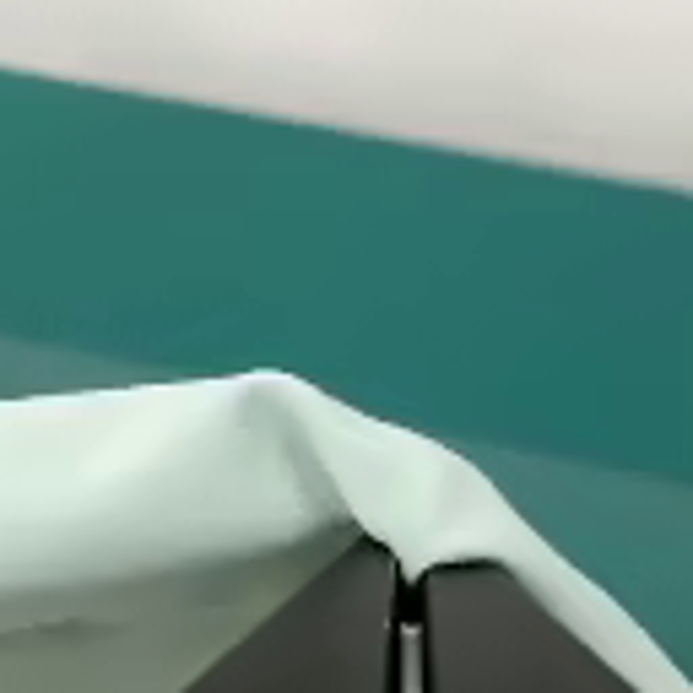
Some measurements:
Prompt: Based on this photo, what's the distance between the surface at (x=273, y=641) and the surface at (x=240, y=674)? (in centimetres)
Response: 0.8 cm.

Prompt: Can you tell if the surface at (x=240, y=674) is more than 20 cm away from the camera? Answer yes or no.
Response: No.

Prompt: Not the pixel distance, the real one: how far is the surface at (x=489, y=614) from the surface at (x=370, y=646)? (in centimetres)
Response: 1.4 cm.

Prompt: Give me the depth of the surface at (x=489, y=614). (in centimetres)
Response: 13.1 cm.

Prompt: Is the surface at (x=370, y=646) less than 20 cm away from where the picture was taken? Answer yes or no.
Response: Yes.

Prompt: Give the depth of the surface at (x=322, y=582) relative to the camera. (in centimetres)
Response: 14.1 cm.

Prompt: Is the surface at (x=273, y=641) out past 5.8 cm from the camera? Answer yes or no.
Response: Yes.

